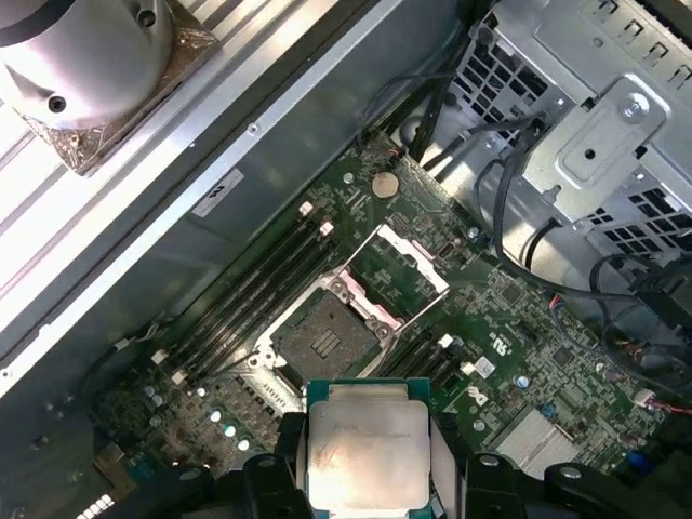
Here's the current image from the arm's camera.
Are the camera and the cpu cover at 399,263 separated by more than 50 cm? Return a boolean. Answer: False
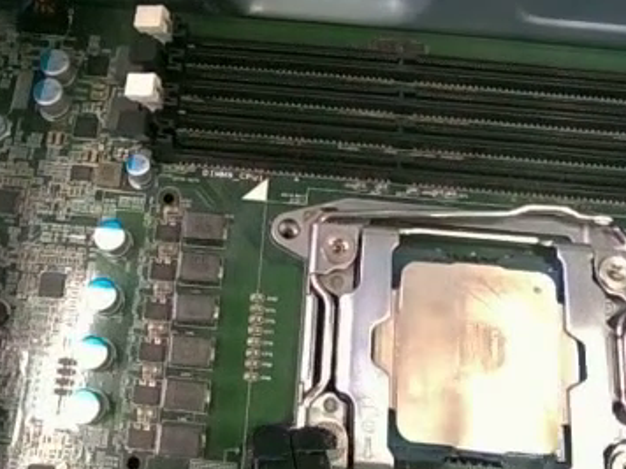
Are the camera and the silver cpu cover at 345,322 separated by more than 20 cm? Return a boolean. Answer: False
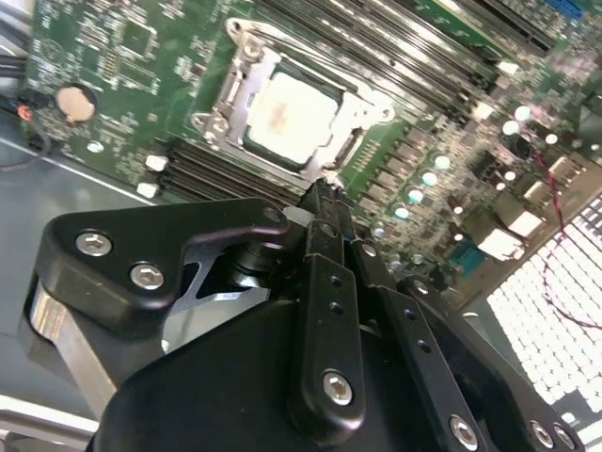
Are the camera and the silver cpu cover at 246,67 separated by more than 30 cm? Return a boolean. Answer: False
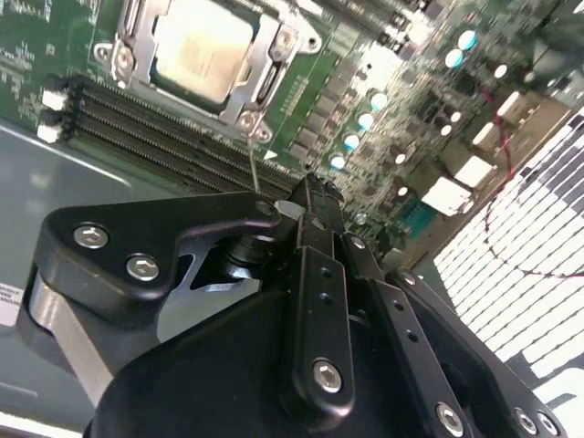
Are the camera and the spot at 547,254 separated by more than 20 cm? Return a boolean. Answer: False
